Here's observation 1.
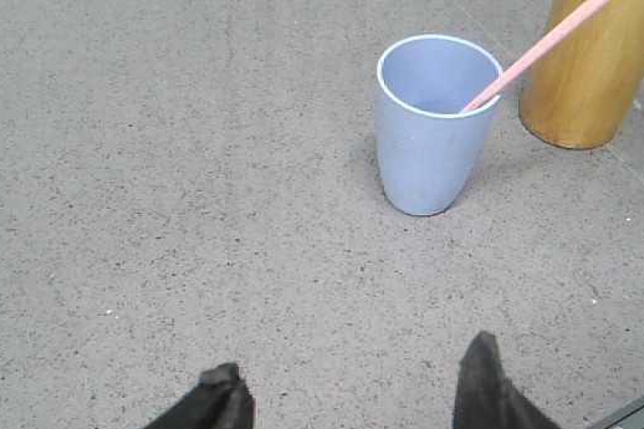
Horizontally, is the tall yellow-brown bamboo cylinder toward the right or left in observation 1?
right
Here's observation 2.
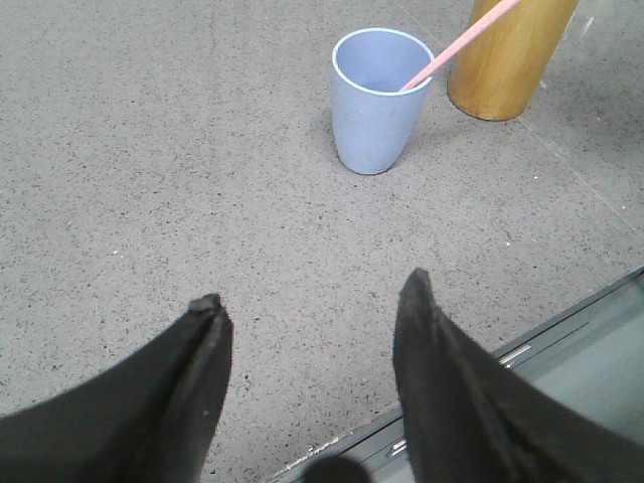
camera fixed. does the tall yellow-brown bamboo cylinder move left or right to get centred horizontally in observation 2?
left
